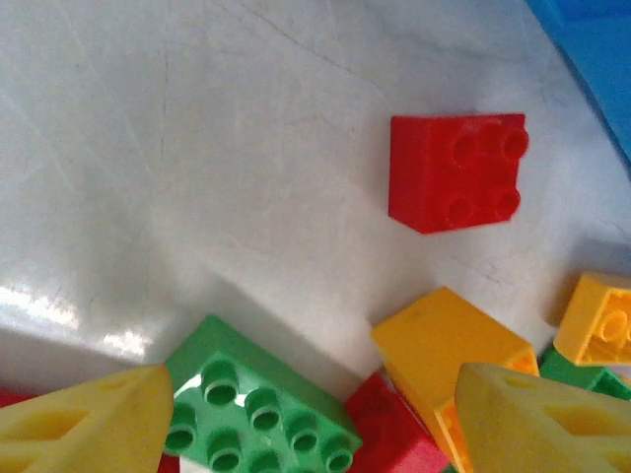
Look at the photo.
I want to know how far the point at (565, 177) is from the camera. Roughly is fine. 14 centimetres.
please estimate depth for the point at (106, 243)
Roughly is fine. 10 centimetres.
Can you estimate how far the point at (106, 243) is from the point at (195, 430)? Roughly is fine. 5 centimetres.
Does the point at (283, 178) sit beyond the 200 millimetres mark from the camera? No.
